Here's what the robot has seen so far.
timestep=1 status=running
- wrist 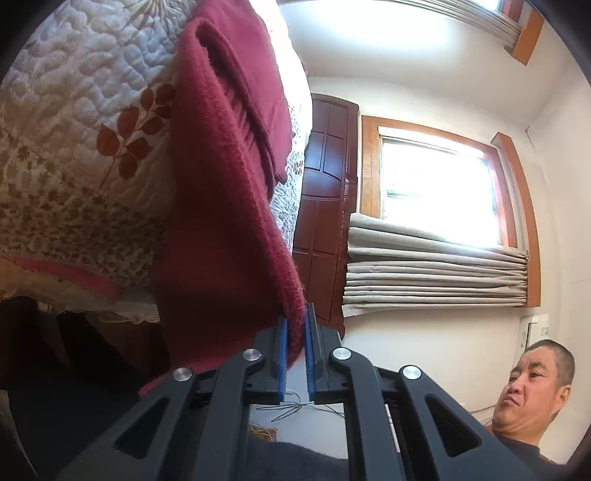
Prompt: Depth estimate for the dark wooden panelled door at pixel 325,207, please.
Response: 1.33 m.

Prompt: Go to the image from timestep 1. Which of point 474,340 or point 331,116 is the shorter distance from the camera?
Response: Point 474,340.

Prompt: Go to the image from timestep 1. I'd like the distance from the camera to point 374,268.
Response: 1.16 m.

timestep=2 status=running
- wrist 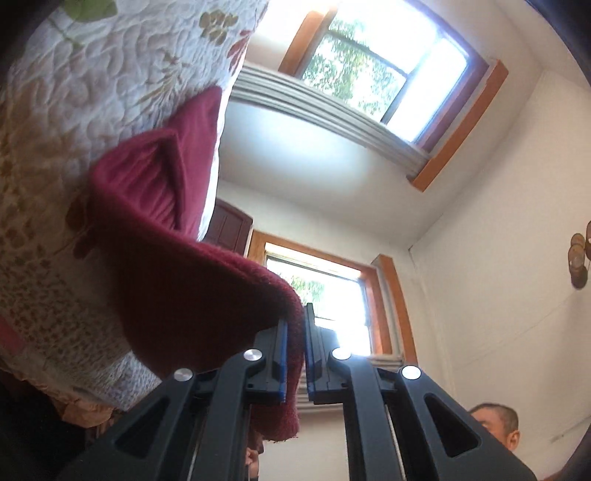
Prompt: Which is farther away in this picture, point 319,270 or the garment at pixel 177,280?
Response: Point 319,270.

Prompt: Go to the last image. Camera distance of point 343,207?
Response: 2.58 m.

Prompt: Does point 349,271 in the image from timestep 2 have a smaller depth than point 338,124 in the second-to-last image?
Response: No.

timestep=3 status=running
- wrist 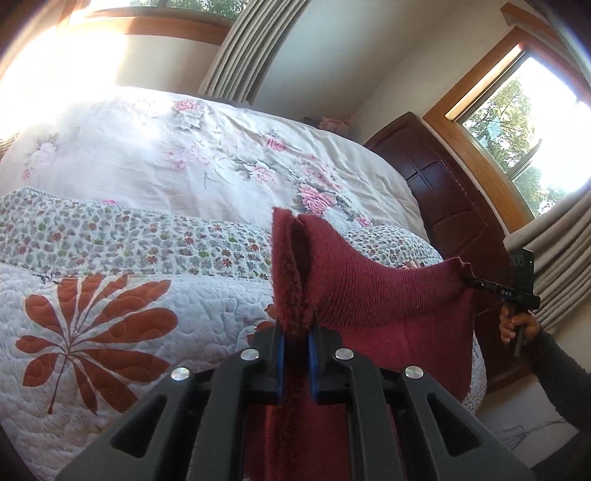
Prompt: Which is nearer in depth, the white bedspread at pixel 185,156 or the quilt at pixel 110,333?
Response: The quilt.

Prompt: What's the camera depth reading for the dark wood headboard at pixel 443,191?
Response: 1.11 m.

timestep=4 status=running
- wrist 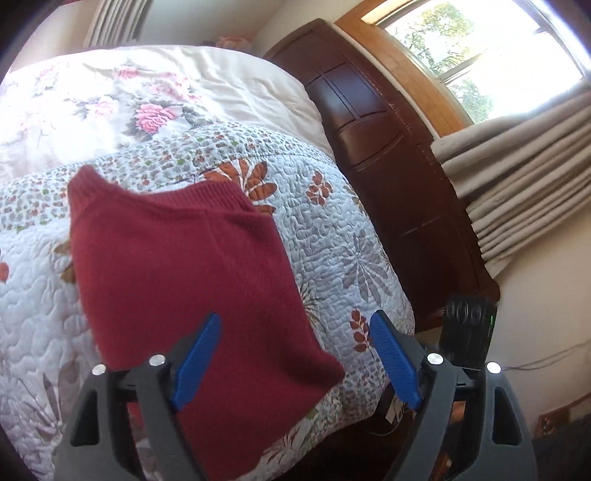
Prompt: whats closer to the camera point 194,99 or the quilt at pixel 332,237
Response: The quilt at pixel 332,237.

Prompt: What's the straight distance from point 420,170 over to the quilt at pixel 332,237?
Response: 0.65 m.

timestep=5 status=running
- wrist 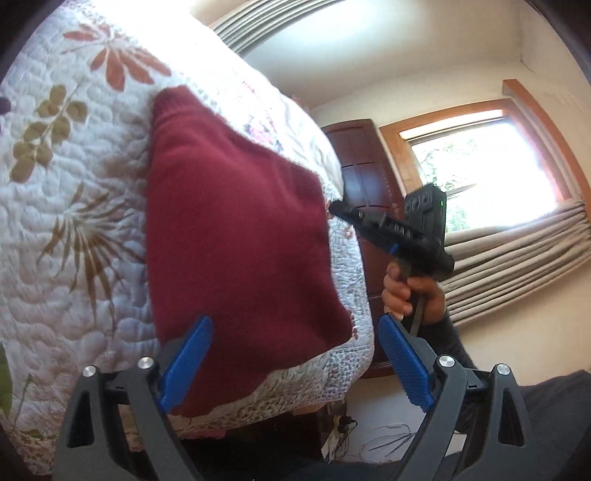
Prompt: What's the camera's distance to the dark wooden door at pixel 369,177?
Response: 1.43 m.

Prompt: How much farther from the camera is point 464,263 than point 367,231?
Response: 0.73 m.

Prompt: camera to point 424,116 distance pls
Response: 1.39 m.

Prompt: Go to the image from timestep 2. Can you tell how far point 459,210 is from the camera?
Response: 2.23 m.

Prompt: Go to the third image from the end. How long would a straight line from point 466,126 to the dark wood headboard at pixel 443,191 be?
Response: 0.63 m.

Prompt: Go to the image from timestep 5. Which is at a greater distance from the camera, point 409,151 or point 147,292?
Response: Point 409,151.

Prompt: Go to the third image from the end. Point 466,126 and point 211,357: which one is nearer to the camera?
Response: Point 211,357.

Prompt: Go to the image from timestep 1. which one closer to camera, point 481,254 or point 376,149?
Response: Point 481,254.

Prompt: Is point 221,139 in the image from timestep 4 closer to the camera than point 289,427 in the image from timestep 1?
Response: Yes.

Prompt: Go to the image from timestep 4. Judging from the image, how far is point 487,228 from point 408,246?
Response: 0.37 m.

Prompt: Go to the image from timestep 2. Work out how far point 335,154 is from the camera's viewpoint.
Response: 2.04 m.

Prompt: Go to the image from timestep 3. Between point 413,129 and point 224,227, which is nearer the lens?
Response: Point 224,227.

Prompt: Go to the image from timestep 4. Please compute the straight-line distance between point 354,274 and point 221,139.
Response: 0.39 m.

